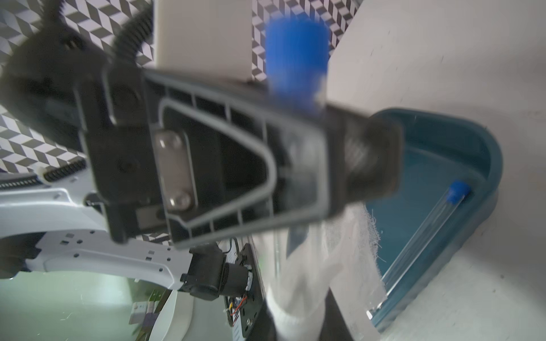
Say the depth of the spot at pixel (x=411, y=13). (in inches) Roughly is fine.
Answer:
From the viewpoint of this photo, the spot at pixel (x=411, y=13) is 15 inches away.
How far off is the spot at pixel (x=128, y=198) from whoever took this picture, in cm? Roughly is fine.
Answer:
The depth of the spot at pixel (x=128, y=198) is 8 centimetres.
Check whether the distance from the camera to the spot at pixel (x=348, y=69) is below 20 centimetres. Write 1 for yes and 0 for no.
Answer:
0
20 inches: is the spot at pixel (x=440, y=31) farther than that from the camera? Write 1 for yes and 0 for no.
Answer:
0
